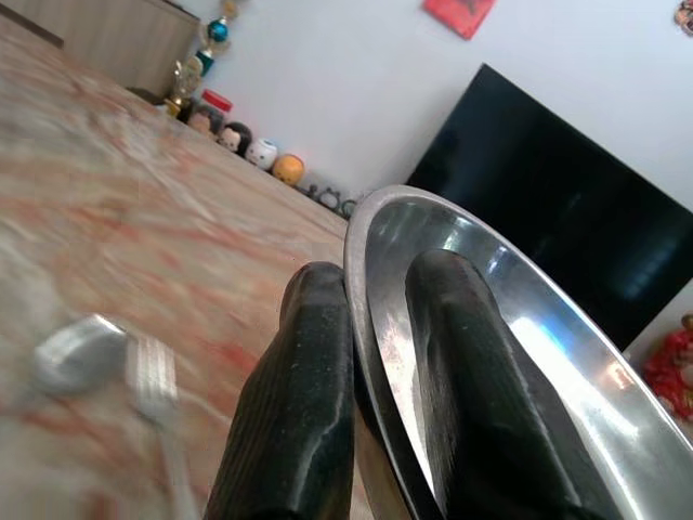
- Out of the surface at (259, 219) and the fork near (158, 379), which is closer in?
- Looking at the surface at (259, 219) and the fork near (158, 379), what sits nearer the lens is the fork near (158, 379).
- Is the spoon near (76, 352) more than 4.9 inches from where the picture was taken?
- yep
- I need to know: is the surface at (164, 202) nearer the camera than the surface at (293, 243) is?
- yep
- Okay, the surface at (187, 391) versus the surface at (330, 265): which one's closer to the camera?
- Of the two, the surface at (187, 391) and the surface at (330, 265), the one nearest the camera is the surface at (330, 265).
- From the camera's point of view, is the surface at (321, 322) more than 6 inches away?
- nope
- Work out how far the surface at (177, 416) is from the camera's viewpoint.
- Relative to the camera, the surface at (177, 416) sits at a depth of 10.7 inches.
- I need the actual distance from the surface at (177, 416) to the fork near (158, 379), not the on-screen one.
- A string stretched from the surface at (177, 416) to the fork near (158, 379) would measure 1.2 inches.
